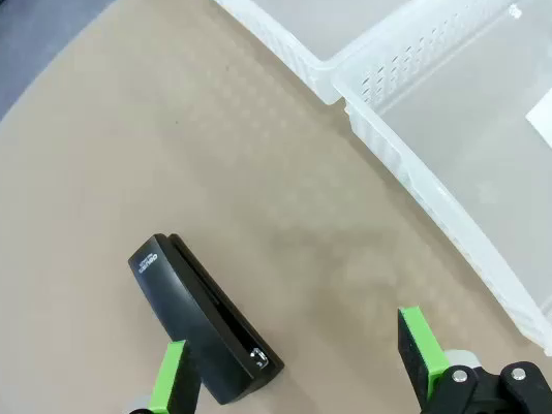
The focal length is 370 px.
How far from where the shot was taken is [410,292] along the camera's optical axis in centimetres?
22.9

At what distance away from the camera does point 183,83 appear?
281mm

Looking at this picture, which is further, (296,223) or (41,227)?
(41,227)

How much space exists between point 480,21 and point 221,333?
293 mm

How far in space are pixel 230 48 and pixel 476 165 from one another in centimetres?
20.5

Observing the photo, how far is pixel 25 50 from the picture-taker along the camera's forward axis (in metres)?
1.474

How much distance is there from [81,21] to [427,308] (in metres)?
1.797

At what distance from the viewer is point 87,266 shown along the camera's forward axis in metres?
0.270

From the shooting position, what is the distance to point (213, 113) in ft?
0.893

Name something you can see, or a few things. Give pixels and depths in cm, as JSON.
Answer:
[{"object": "stapler", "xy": [201, 322], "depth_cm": 20.1}]

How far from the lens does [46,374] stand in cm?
26.3

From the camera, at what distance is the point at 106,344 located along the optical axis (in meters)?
0.258

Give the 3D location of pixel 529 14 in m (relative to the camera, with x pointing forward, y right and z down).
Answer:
(0.242, 0.218, -0.171)

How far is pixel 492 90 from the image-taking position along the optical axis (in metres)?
0.238

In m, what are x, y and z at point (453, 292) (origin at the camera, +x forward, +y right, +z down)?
(0.224, 0.117, 0.056)

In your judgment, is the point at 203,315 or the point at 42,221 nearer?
the point at 203,315

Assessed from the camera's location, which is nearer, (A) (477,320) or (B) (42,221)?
(A) (477,320)

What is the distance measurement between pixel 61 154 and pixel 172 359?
0.253m
